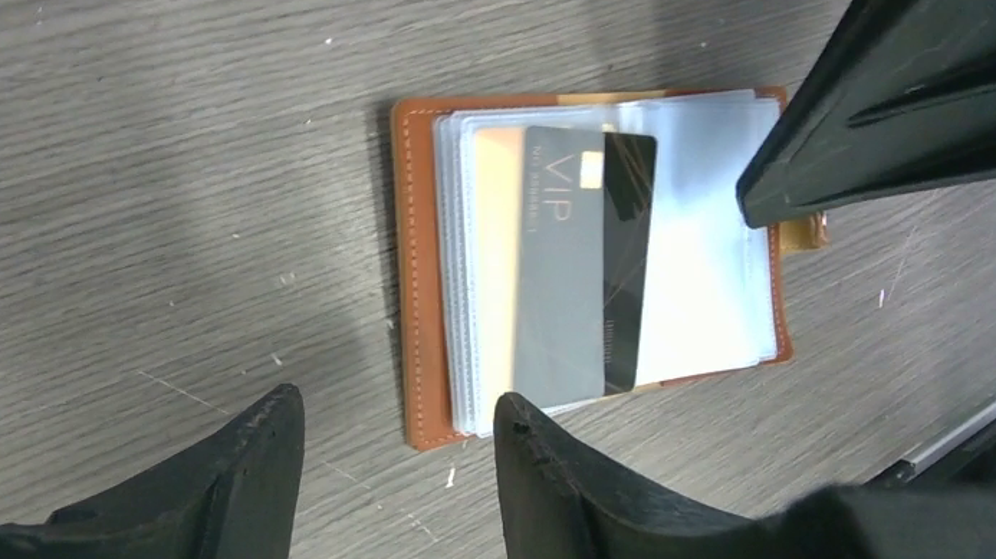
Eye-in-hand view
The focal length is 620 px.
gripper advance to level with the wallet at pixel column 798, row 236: 0.095 m
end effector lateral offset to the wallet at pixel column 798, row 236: right: 0.152 m
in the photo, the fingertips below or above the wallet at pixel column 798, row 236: below
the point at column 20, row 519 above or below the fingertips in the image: below
